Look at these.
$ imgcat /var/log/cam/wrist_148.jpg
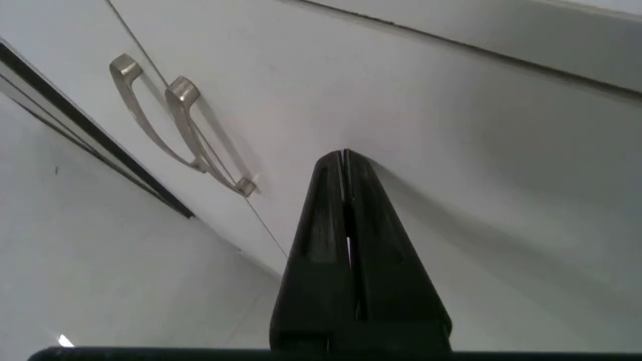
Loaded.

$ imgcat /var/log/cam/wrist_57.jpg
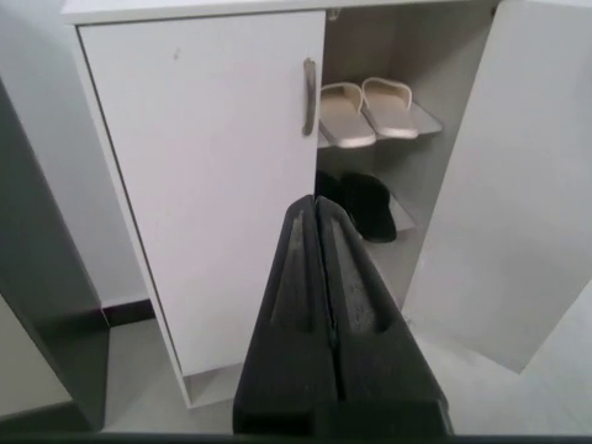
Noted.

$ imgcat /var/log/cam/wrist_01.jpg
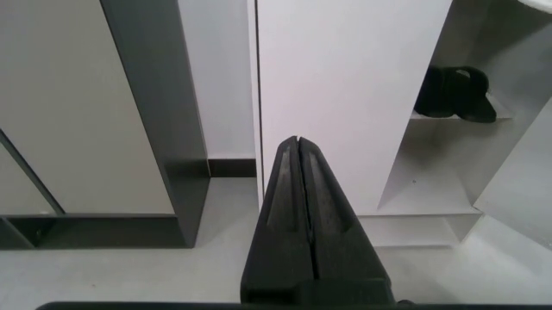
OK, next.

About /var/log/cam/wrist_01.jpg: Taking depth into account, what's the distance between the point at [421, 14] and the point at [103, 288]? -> Approximately 0.816 meters.
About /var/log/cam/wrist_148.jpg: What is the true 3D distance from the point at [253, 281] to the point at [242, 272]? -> Around 0.042 meters.
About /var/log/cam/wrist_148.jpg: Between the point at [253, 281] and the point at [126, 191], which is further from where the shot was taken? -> It's the point at [126, 191].
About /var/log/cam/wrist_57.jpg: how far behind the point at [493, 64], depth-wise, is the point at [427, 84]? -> About 0.148 meters.
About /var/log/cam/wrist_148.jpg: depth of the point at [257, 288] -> It's roughly 0.854 meters from the lens.
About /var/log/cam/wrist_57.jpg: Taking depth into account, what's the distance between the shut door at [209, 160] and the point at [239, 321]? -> Just about 0.331 meters.
